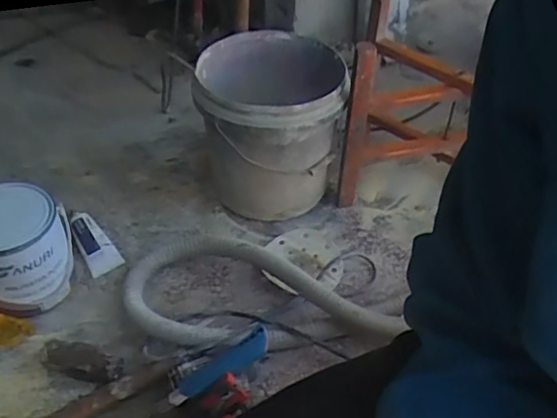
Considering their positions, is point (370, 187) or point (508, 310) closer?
point (508, 310)

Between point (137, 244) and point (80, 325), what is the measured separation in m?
0.184

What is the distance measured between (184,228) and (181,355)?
310 millimetres

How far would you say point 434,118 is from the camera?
1.216 m

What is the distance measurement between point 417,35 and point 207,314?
1031mm

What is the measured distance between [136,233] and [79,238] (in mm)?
99

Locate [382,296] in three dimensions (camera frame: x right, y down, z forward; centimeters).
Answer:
(17.2, 14.4, 93.2)

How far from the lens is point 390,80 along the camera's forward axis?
141.3 cm

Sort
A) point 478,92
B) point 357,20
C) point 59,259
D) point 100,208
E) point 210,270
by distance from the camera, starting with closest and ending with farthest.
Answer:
point 478,92 → point 59,259 → point 210,270 → point 100,208 → point 357,20

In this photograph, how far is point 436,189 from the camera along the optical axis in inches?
44.14

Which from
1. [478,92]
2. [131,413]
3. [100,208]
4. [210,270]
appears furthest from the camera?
[100,208]

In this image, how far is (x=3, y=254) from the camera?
799 millimetres

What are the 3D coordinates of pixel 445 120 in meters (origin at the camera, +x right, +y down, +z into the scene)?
(0.365, -0.194, 1.232)

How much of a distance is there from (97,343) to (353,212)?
500 mm

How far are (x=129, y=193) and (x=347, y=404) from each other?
28.41 inches

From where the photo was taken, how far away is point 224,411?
70.1cm

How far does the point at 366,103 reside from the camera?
0.921m

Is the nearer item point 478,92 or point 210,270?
point 478,92

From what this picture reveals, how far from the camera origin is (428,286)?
0.392m

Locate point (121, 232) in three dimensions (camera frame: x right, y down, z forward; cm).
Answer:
(-28.7, 4.3, 102.9)

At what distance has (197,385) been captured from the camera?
0.741 metres

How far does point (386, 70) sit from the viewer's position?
54.80 inches

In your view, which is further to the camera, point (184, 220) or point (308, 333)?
point (184, 220)
